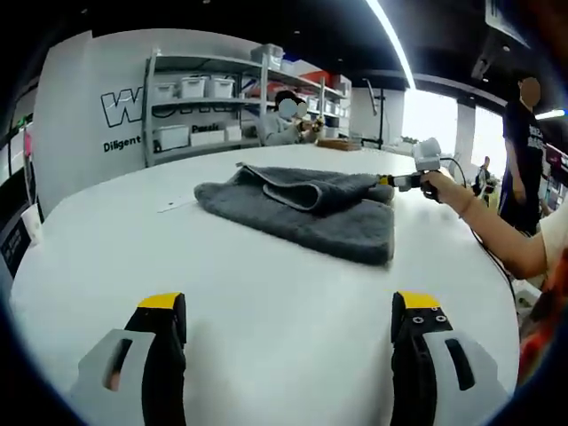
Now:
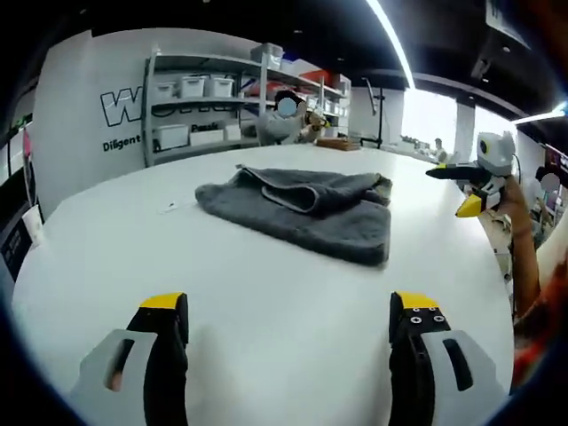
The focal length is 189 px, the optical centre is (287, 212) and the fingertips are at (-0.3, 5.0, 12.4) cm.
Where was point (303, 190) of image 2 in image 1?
[306, 188]
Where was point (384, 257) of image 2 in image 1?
[389, 257]
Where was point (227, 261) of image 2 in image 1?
[227, 261]
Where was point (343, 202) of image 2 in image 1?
[345, 200]
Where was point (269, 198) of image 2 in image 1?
[270, 196]
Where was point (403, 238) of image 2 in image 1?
[407, 237]
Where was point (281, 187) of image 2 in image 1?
[283, 185]
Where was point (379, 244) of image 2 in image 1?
[383, 243]
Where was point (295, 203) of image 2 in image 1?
[296, 201]
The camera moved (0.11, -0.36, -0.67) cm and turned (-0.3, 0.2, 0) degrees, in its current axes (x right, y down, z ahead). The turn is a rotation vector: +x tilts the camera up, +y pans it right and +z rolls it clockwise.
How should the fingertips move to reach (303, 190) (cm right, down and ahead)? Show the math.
Same point in image 1: (306, 188)
Lens distortion: small
Corrected for the turn = (306, 188) rotated by (0.3, -0.2, 0) degrees = (305, 187)
Parallax in y = 187 - 190 = -3 px, too small to triangulate
Estimated depth: about 29.5 cm
Right of the camera: about 2.6 cm
Down from the camera: about -3.6 cm
Offset = (right, down, depth) - fingertips = (2.6, -3.6, 29.5) - (-0.3, 5.0, 12.4) = (2.9, -8.6, 17.1) cm
Between the fingers? no
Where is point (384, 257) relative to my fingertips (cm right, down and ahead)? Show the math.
Same point in image 1: (389, 257)
Lens distortion: too large to triangulate
Estimated depth: about 20.6 cm
Right of the camera: about 12.0 cm
Down from the camera: about 5.5 cm
Offset = (right, down, depth) - fingertips = (12.0, 5.5, 20.6) - (-0.3, 5.0, 12.4) = (12.3, 0.5, 8.2) cm
Between the fingers? no
